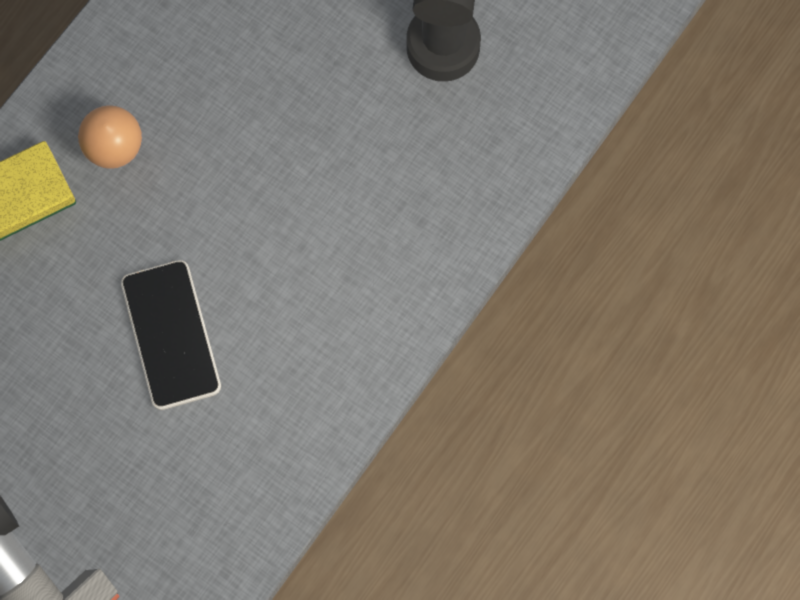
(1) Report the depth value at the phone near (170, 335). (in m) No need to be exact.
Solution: 1.9 m
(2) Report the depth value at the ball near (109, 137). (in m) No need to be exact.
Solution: 1.9 m
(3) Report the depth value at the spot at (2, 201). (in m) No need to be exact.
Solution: 1.9 m
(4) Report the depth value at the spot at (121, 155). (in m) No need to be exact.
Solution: 1.9 m
